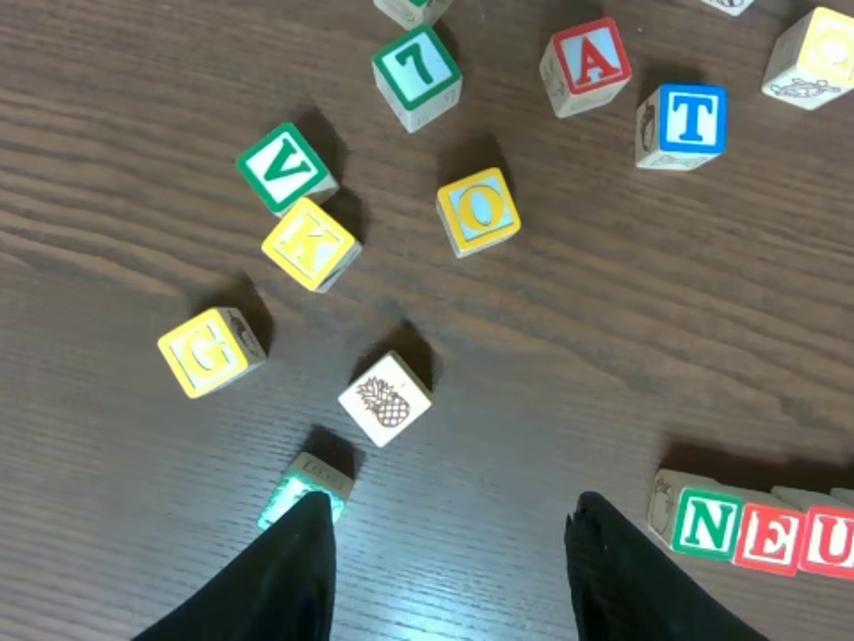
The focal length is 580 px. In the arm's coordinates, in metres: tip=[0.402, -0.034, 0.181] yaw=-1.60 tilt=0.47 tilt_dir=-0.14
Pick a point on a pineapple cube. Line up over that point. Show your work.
Pineapple cube: pixel (386, 396)
Where the gripper would land: (424, 403)
Error right in the image ≈ -0.016 m
Error up in the image ≈ 0.004 m
Image right, in the arm's axes = (cos(yaw), sin(yaw)) = (cos(-1.60), sin(-1.60)) = (-0.029, -1.000)
Image up, in the arm's axes = (-sin(yaw), cos(yaw)) = (1.000, -0.029)
Move = error right × image right + error up × image up = -0.016 × (-0.029, -1.000) + 0.004 × (1.000, -0.029) = (0.004, 0.016) m
Goal = tip + move = (0.402, -0.034) + (0.004, 0.016) = (0.406, -0.018) m
Distance to move = √(0.004² + 0.016²) = 0.016 m
Already lined up (within 0.02 m)? 0.016 < 0.02, so yes
